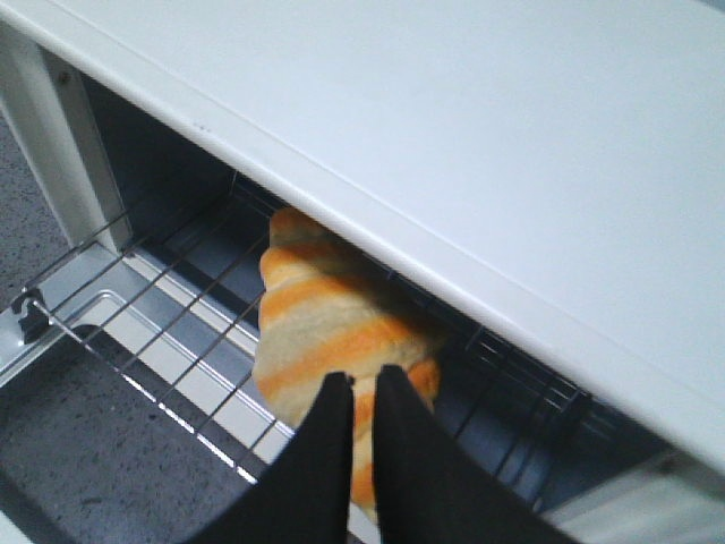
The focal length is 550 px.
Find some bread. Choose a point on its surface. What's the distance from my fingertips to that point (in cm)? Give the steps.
Where the fingertips would meet: pixel (370, 410), depth ≈ 11.7 cm
Bread: pixel (331, 312), depth ≈ 22.8 cm
Forward = object depth - fingertip depth = 22.8 - 11.7 = 11.1 cm
Right of the fingertips ≈ -1.5 cm
Down from the fingertips ≈ -1.0 cm
Straight-line distance = √(forward² + right² + down²) = √(11.1² + (-1.5)² + (-1.0)²) = 11.2 cm
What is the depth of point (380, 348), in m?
0.221
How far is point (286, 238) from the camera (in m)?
0.258
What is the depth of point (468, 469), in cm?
7.5
